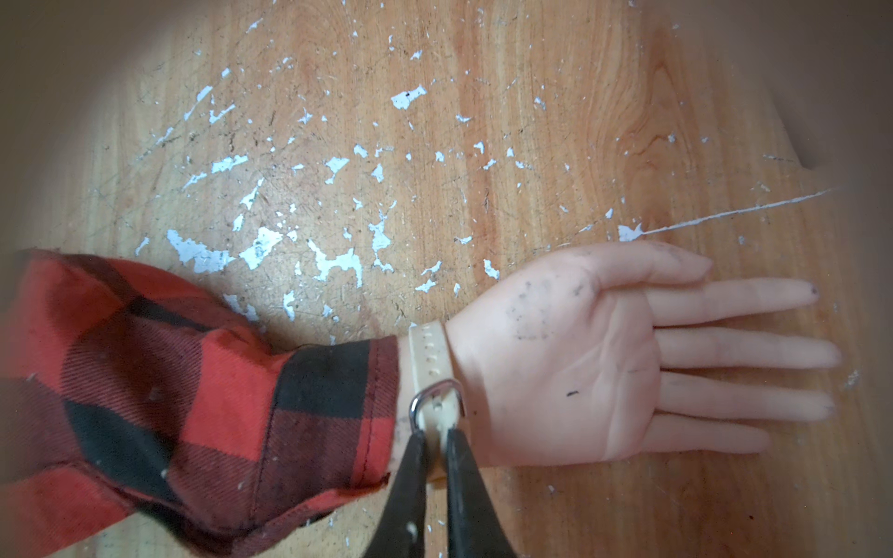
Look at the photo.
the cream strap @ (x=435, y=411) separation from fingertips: 1 centimeter.
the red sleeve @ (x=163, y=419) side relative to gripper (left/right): Left.
